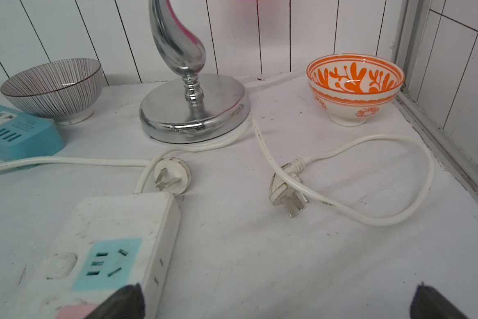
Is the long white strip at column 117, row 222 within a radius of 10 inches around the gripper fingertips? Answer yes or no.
Yes

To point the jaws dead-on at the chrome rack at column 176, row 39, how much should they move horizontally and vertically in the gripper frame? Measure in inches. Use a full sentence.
In the gripper's own frame, pointing the fingers straight at the chrome rack at column 176, row 39 calls for a shift of 4.7 inches left and 1.9 inches up.

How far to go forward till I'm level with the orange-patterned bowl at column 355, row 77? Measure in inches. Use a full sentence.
The fingertips would draw level with the orange-patterned bowl at column 355, row 77 after a forward move of 12.1 inches.

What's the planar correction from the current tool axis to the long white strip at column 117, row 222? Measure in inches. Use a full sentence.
The alignment correction needed for the long white strip at column 117, row 222 in the gripper's own frame is 4.9 inches left and 2.3 inches down.

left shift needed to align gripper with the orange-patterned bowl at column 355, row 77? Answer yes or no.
No

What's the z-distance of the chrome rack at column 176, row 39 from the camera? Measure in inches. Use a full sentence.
In camera coordinates, the chrome rack at column 176, row 39 has a depth of 12.6 inches.

